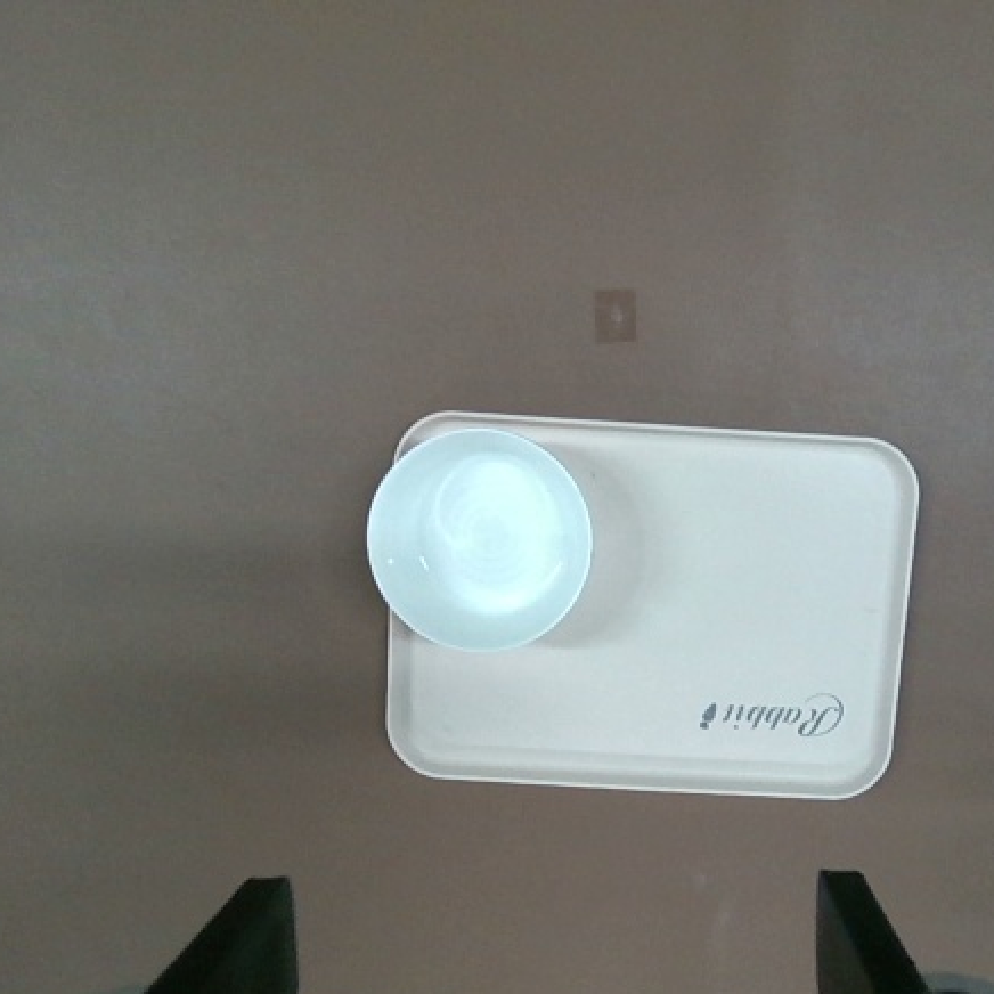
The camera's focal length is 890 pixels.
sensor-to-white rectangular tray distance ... 53.2 centimeters
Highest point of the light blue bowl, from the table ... 4.9 centimeters
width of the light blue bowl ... 11.9 centimeters
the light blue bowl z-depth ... 50.7 centimeters
